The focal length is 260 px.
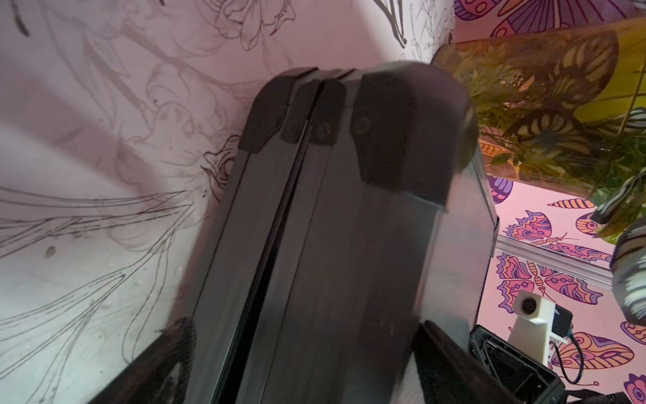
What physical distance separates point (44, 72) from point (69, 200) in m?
0.04

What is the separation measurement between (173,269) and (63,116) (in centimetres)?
7.7

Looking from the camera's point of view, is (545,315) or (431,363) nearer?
(431,363)

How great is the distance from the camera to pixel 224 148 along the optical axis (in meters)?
0.14

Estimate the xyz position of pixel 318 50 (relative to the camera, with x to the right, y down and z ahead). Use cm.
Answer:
(-0.4, -9.5, 17.0)

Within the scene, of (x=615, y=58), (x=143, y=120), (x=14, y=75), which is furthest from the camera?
(x=615, y=58)

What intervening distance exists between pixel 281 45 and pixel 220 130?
0.196ft

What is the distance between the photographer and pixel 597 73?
225mm

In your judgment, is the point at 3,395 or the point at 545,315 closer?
the point at 3,395

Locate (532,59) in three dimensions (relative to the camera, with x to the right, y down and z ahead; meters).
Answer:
(0.199, -0.128, 0.257)

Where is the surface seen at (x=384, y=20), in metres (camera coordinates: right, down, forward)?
(0.051, -0.145, 0.219)

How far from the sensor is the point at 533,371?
29.4cm

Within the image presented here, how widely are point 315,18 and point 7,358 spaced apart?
0.21 metres

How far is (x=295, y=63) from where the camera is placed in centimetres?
15.7

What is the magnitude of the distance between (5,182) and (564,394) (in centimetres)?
45.5

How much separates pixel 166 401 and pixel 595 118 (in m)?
0.33

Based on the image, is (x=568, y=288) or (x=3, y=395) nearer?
(x=3, y=395)

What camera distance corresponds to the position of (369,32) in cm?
20.6

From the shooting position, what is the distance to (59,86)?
0.08 meters

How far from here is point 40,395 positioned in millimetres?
103

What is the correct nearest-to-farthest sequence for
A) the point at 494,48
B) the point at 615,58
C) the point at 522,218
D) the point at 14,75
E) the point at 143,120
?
the point at 14,75 → the point at 143,120 → the point at 615,58 → the point at 494,48 → the point at 522,218

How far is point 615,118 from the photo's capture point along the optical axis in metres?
0.22

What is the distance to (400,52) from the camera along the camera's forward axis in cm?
25.2
